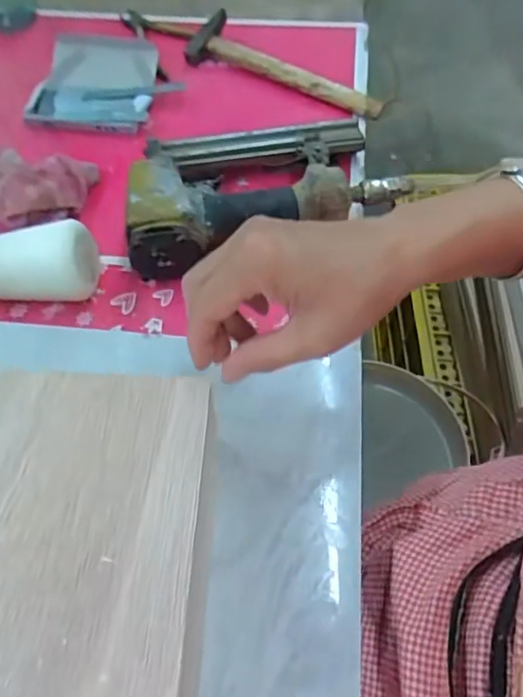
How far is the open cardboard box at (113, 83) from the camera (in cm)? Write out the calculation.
Edge pixels: (48, 75), (184, 88)
Physical span ~ 15.1 cm
Span in pixels = sqrt((184 - 48)**2 + (88 - 75)**2) = 137 px
Focal length ~ 560 px
Distance from the camera = focal length * physical span / span in pixels = 560 * 15.1 / 137 = 61.7 cm
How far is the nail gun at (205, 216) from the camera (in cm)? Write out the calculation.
Edge pixels: (138, 274), (406, 178)
Physical span ~ 26.3 cm
Span in pixels = sqrt((406 - 138)**2 + (274 - 178)**2) = 285 px
Distance from the camera = focal length * physical span / span in pixels = 560 * 26.3 / 285 = 51.7 cm
